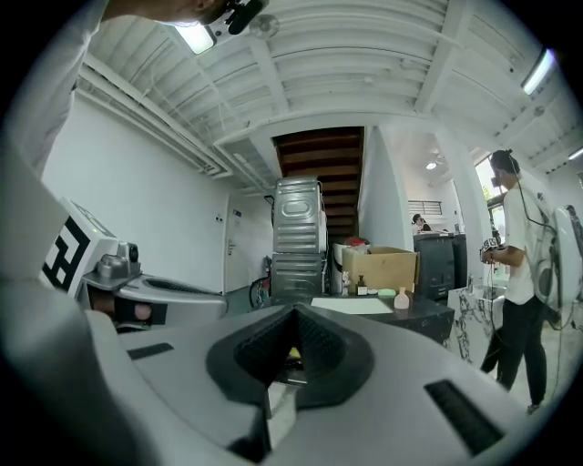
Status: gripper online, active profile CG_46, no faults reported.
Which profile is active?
CG_46
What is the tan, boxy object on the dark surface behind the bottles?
It is a cardboard box.
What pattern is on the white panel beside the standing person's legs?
Dark marble-like veins
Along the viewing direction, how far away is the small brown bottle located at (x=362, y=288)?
Approximately 2.8 feet
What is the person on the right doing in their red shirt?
The shirt is white, not red; they are standing.
